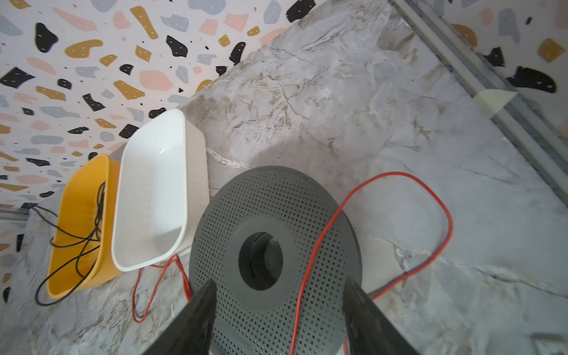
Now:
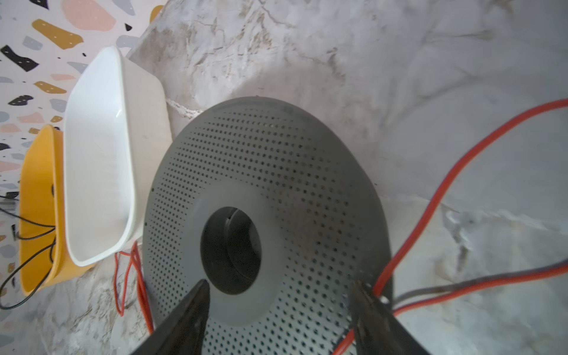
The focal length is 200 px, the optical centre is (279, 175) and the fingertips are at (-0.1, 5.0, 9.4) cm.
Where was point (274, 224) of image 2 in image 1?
[293, 244]
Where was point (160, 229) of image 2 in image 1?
[207, 244]
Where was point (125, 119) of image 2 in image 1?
[185, 162]
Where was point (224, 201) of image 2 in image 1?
[260, 227]
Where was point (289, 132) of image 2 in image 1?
[305, 191]
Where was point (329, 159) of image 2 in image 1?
[327, 209]
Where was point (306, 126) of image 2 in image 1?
[316, 189]
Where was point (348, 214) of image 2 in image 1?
[341, 243]
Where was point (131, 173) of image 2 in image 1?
[186, 201]
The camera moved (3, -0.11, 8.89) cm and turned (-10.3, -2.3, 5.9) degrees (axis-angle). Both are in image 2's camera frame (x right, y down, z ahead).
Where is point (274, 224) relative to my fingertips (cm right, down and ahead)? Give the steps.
Match in image 1: (293, 244)
Lens distortion: small
Without the rotation = (293, 244) rotated by (10.3, 2.3, -5.9) degrees = (305, 204)
Shift in x = 305 - 274 = 31 px
Pixels from centre = 305 - 279 = 26 px
Depth = (focal length · move right - pixels from centre · move ahead) / shift = (200 · 3 - 26 · 8.89) / 31 = (600 - 231.14) / 31 = 368.86 / 31 = 11.9 cm
Right of the camera ≈ -0.3 cm
Down from the camera ≈ 2.7 cm
From the fingertips = (right, down, depth) - fingertips = (-0.3, 2.7, 11.9) - (-0.1, 5.0, 9.4) = (-0.2, -2.3, 2.5) cm
If I closed now, would that point be between the fingertips? no
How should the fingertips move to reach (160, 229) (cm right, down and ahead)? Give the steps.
Match in image 1: (207, 244)
Lens distortion: small
Without the rotation = (207, 244) rotated by (10.3, 2.3, -5.9) degrees = (224, 211)
Shift in x = 224 - 160 = 64 px
Pixels from centre = 224 - 279 = -55 px
Depth = (focal length · move right - pixels from centre · move ahead) / shift = (200 · 3 - (-55) · 8.89) / 64 = (600 - (-488.95)) / 64 = 1088.95 / 64 = 17.0 cm
Right of the camera ≈ -10.1 cm
Down from the camera ≈ 4.3 cm
From the fingertips = (right, down, depth) - fingertips = (-10.1, 4.3, 17.0) - (-0.1, 5.0, 9.4) = (-10.0, -0.7, 7.6) cm
If I closed now, would that point be between the fingertips? no
